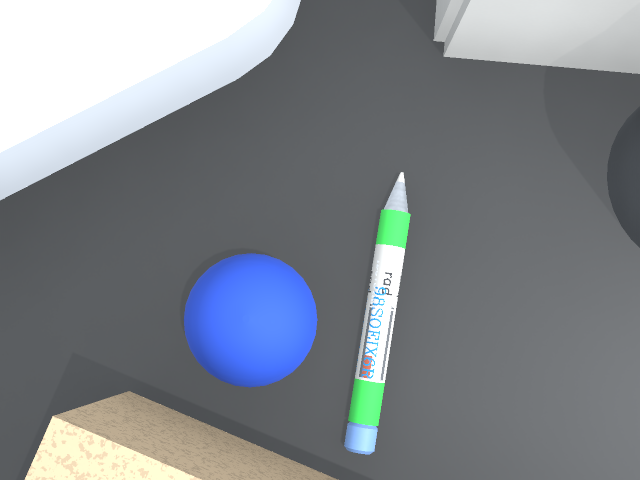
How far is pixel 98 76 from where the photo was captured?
26.2 cm

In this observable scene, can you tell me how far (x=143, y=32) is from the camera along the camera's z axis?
0.264 metres

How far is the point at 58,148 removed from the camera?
0.800 feet

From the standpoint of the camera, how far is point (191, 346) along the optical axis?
0.757 feet

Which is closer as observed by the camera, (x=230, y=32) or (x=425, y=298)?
(x=230, y=32)

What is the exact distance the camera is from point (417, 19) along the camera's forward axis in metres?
0.269

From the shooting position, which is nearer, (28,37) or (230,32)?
(230,32)

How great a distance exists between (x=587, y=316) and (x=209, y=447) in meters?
0.123

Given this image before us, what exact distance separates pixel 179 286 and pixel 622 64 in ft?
0.503

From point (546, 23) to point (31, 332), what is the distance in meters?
0.177

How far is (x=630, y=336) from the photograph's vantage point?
0.258 m

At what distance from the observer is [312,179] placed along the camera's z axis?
26.3 centimetres

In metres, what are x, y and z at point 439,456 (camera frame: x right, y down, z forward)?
(0.036, 0.065, 0.254)

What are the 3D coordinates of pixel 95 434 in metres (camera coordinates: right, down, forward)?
(-0.048, 0.041, 0.178)

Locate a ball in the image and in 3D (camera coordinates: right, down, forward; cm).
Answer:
(250,320), at (-1.8, 2.1, 22.0)

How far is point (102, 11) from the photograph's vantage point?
0.868ft

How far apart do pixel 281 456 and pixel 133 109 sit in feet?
0.365
